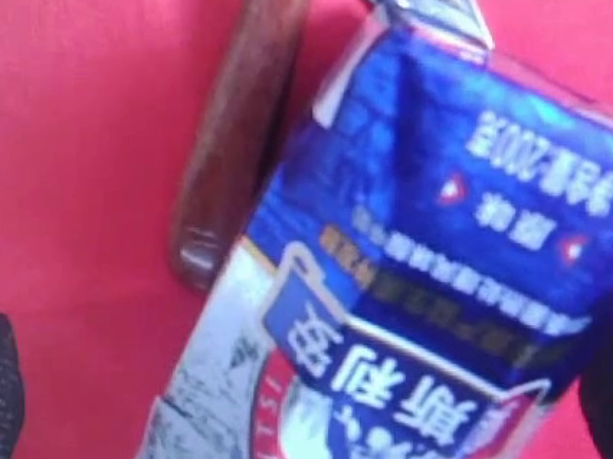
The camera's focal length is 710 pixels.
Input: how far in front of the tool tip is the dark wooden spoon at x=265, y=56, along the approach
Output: 15 mm.
